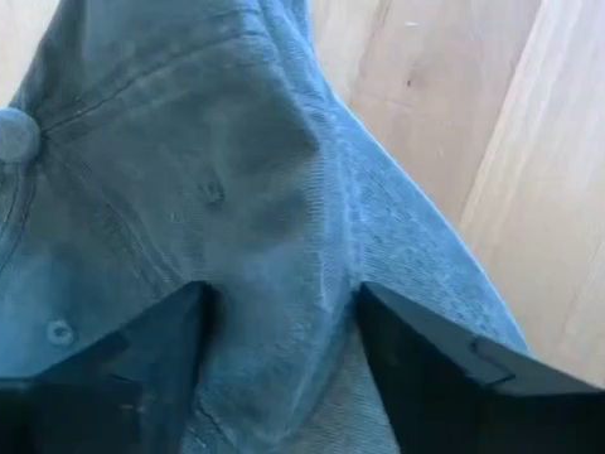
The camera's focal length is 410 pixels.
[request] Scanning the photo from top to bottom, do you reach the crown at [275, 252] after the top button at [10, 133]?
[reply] yes
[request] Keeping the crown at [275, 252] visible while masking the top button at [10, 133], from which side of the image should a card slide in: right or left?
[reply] left
